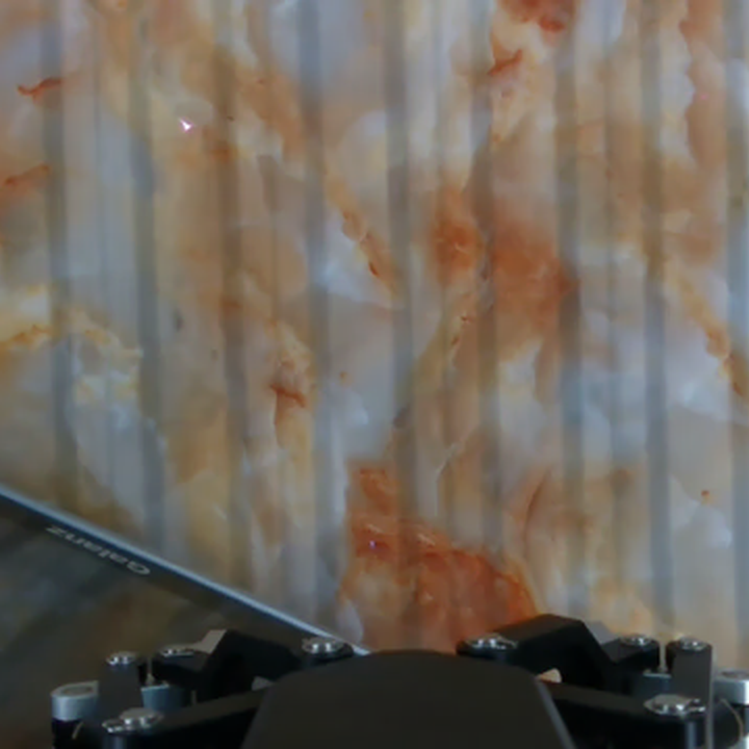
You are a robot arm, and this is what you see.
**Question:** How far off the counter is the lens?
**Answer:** approximately 17.8 inches

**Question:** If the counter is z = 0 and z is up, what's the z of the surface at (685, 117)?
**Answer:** approximately 0.0 inches

